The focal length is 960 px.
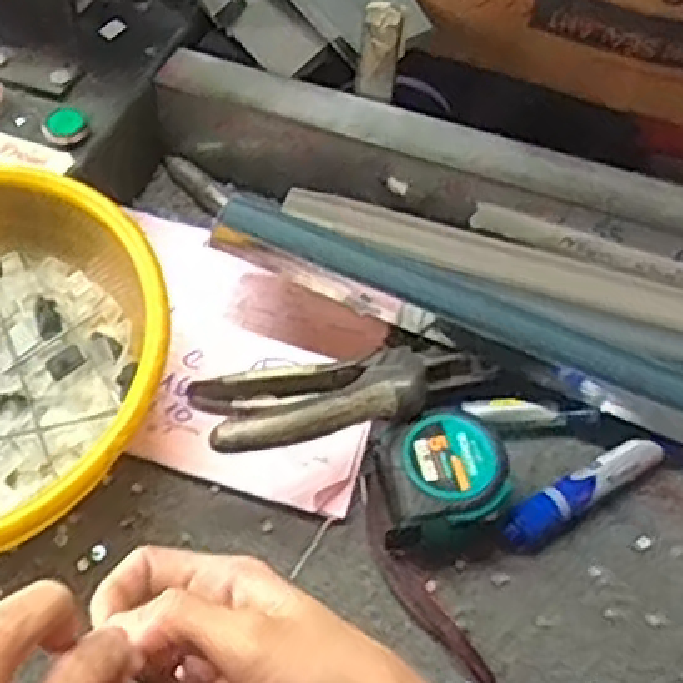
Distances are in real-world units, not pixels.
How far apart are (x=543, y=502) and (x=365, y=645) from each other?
0.217 m

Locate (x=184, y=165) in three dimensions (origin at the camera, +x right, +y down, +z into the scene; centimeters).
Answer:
(-10.9, -12.1, 64.4)

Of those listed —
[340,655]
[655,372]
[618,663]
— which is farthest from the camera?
[655,372]

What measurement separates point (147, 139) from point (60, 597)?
413 millimetres

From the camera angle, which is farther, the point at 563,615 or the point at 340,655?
the point at 563,615

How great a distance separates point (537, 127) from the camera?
0.659 m

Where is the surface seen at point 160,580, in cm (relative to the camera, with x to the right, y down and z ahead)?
(-6.5, 8.3, 35.7)

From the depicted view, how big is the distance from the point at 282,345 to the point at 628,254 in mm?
216

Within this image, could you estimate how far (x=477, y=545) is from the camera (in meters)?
0.523

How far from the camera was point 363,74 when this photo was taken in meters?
0.595

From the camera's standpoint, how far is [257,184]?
63.3 centimetres

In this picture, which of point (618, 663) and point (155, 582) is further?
point (618, 663)

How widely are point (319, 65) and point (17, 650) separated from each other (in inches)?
17.44

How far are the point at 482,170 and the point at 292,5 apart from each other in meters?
0.167

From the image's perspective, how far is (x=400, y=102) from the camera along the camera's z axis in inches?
24.62

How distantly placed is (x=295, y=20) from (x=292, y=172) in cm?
10.1

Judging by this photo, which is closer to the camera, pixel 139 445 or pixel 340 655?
pixel 340 655

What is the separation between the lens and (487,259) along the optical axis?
0.589 m

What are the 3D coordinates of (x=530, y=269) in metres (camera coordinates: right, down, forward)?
(0.114, -0.046, 0.588)

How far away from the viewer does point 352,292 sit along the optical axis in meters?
0.543

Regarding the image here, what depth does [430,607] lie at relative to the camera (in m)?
0.507

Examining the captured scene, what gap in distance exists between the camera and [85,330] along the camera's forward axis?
22.00 inches

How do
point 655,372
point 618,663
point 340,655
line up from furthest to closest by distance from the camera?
point 655,372, point 618,663, point 340,655
